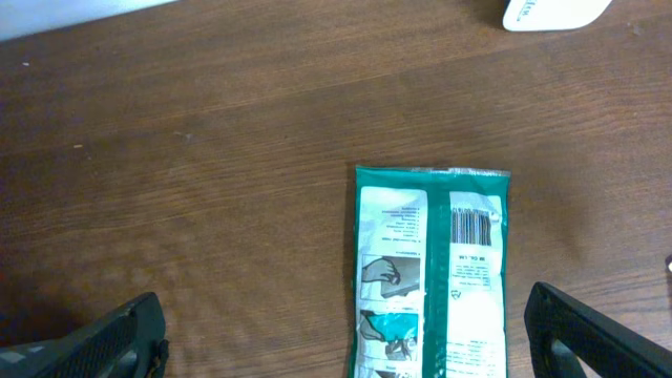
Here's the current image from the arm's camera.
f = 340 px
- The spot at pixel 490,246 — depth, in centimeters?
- 29.9 centimeters
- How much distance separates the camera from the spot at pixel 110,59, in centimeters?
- 39.1 centimeters
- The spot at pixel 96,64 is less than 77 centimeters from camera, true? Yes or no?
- yes
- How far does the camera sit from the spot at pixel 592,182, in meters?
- 0.317 meters
